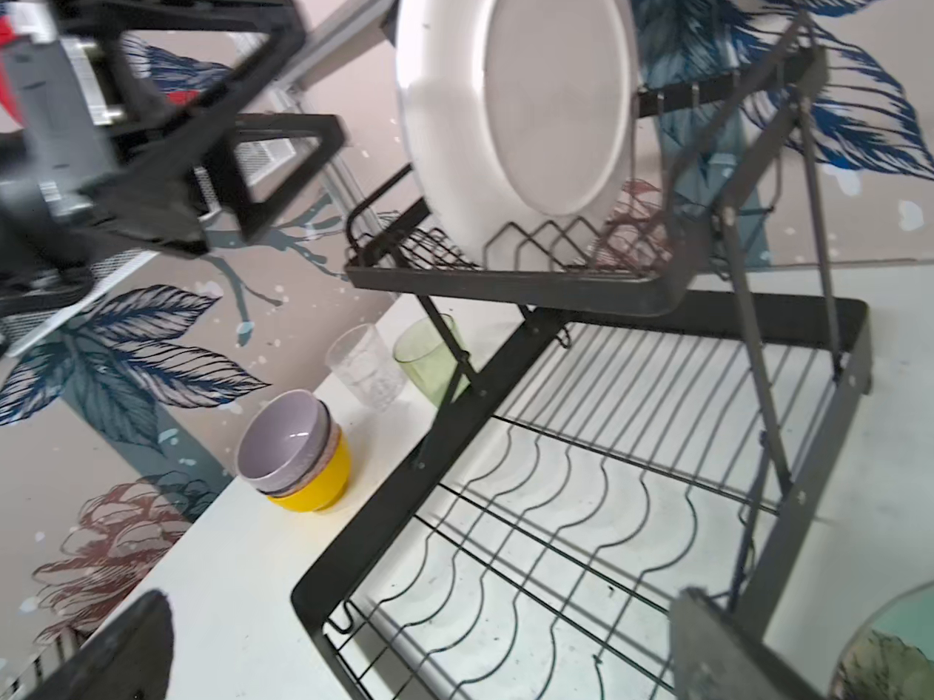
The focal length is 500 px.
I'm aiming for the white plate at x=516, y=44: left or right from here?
Right
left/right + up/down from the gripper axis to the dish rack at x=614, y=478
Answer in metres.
Right by 0.161 metres; down by 0.200 metres
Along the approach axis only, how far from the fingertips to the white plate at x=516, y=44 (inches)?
9.2 inches
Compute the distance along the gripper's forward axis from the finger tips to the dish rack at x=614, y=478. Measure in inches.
9.9 inches
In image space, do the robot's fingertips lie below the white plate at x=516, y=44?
Yes
